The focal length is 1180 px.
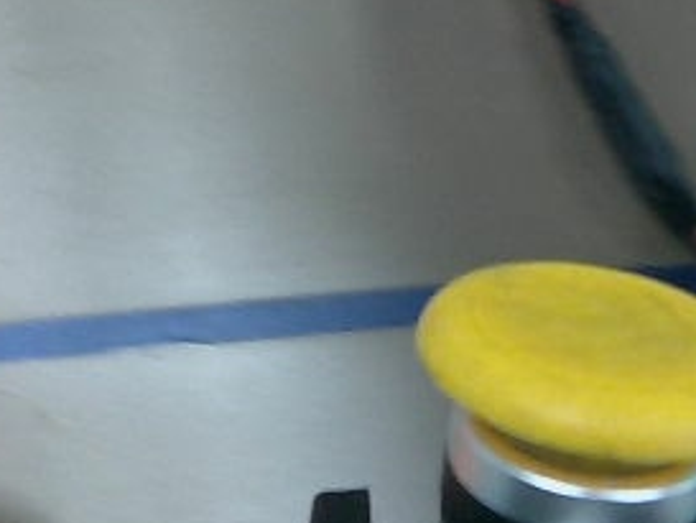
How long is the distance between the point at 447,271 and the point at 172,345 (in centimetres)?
6.6

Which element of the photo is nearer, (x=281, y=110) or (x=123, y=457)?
(x=281, y=110)

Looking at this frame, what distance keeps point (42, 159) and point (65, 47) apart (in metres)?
0.026

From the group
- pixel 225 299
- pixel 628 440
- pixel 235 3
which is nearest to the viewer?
pixel 628 440

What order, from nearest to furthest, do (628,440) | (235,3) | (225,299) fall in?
1. (628,440)
2. (235,3)
3. (225,299)

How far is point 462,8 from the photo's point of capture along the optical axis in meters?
0.244

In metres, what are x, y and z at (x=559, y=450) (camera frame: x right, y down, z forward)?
(0.022, 0.019, 0.123)

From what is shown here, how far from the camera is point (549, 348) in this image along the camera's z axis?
0.127 m

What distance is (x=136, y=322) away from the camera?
0.276 m

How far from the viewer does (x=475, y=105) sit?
25.2 centimetres

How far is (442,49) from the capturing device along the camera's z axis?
0.247 metres

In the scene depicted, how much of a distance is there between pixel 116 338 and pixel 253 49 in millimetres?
76

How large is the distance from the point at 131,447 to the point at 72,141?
76 millimetres

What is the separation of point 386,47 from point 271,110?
0.029 metres

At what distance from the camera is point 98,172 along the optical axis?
0.859 ft

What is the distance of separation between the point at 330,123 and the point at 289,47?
19 millimetres

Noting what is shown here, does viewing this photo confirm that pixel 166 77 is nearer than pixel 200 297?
Yes

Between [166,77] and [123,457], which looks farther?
[123,457]

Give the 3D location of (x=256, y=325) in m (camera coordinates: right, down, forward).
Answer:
(-0.021, 0.014, 0.275)

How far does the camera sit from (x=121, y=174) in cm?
26.2

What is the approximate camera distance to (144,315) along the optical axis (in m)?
0.275

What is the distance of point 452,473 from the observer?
13.5 centimetres

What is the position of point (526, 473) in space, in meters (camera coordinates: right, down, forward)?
(0.018, 0.022, 0.123)
